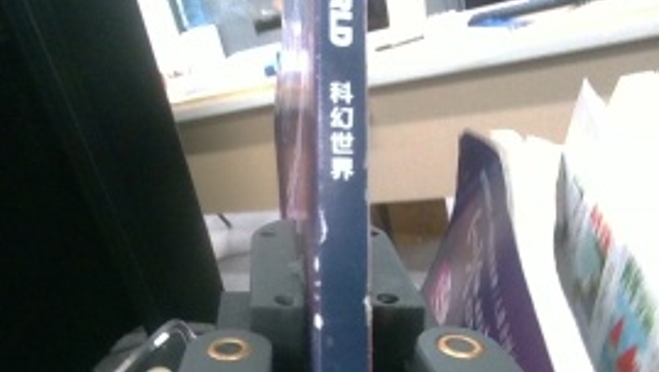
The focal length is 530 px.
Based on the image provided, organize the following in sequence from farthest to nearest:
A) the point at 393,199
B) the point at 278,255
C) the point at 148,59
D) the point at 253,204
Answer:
the point at 253,204, the point at 393,199, the point at 148,59, the point at 278,255

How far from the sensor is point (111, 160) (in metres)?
1.30

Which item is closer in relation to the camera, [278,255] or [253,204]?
[278,255]

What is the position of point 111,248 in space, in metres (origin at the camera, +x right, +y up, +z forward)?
(-0.597, -0.170, 1.393)

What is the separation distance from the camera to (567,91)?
1.33 metres

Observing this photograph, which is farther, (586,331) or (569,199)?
(569,199)

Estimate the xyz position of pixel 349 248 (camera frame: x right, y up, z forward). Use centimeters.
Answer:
(0.2, -0.8, 7.0)

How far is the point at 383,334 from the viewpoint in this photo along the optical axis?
0.08 meters

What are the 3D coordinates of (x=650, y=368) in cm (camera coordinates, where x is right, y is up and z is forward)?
(6.5, -3.7, 11.3)

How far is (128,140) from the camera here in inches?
50.30

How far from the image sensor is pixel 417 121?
1474mm

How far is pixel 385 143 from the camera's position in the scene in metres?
1.53

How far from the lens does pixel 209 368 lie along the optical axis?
2.50 inches

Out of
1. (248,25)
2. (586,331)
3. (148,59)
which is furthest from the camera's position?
(248,25)

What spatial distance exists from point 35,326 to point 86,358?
20.9 cm

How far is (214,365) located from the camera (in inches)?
2.52

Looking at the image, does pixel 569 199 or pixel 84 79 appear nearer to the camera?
pixel 569 199

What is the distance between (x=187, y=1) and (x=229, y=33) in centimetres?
46.6

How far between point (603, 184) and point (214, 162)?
5.409ft

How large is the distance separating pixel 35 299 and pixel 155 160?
1.529 feet

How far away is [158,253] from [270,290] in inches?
55.26

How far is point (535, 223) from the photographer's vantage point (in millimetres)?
169

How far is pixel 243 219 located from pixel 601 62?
1.70 m
